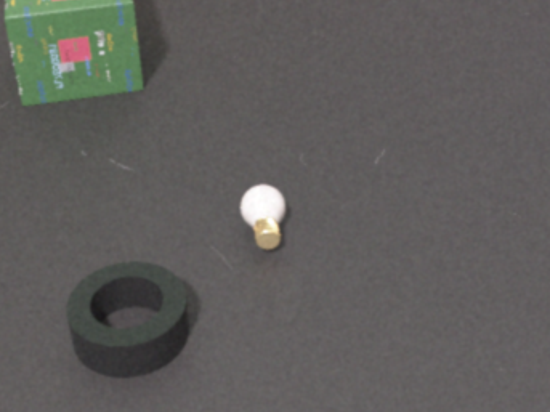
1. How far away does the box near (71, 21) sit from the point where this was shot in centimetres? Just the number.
51.8
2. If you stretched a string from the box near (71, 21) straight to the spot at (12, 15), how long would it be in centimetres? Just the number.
3.6
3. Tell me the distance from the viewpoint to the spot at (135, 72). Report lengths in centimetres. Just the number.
54.9
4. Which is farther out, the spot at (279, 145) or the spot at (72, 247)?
spot at (279, 145)
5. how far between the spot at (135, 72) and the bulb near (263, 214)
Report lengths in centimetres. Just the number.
17.4
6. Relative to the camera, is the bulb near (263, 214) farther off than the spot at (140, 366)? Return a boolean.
true
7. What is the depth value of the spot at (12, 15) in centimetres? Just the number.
50.8
